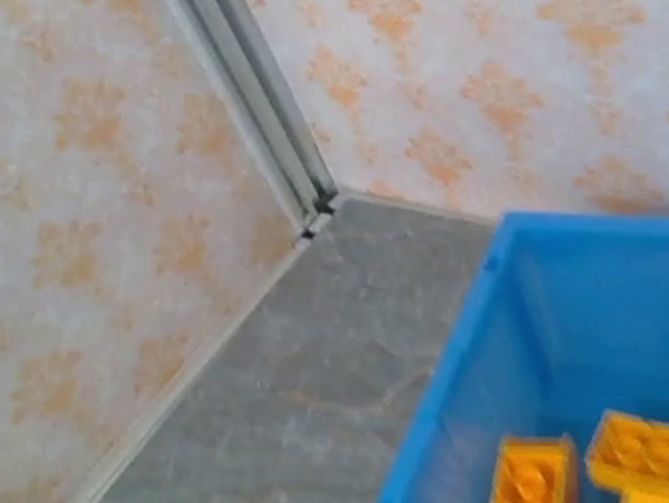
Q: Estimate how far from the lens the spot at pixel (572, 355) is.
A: About 441 millimetres
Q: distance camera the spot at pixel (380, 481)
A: About 450 millimetres
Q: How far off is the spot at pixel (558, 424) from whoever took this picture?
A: About 426 millimetres
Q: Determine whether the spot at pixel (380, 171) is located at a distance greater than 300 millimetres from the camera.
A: Yes
